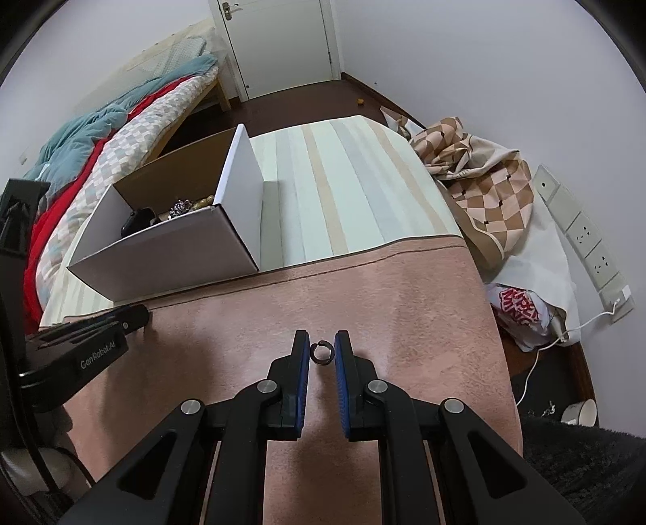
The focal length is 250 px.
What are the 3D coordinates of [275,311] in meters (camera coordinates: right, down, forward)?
(-0.030, 0.025, 0.163)

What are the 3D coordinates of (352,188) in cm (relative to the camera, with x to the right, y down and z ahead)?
(2.8, -7.7, 21.5)

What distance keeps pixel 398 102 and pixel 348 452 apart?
58.66 inches

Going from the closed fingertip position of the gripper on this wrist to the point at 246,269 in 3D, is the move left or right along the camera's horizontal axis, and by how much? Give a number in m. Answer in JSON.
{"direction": "left", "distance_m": 0.056}

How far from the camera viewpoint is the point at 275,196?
0.23 m

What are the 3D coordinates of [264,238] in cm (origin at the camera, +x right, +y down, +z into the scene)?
(-4.7, -2.9, 19.9)

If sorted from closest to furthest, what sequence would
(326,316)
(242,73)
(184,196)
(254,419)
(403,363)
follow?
(254,419), (403,363), (326,316), (184,196), (242,73)

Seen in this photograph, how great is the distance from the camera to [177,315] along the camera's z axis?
0.17m

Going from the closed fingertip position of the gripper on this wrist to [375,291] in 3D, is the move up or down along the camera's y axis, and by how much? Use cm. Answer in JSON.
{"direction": "up", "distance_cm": 2.6}

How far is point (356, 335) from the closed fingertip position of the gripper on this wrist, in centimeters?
2.7

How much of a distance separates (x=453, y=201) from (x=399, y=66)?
978 mm

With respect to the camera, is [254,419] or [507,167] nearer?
[254,419]

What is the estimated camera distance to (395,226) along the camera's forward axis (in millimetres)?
185

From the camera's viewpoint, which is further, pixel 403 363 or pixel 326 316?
pixel 326 316

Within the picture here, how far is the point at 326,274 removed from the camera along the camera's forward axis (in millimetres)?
173

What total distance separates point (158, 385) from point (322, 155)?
26.8 centimetres

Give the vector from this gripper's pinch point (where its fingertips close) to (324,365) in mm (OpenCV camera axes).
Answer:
(0, 13, 2)

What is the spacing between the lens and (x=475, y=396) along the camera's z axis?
0.11 m

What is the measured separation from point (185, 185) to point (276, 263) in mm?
147

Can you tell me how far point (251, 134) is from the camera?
1268 millimetres

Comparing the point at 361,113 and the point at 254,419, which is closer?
the point at 254,419

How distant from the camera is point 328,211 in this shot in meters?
0.20

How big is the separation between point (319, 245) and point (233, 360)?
10.3 cm

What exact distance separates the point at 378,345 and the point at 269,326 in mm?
70

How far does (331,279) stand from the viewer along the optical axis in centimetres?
17.0

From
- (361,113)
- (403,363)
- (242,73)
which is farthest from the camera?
(242,73)

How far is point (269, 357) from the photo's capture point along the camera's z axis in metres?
0.15
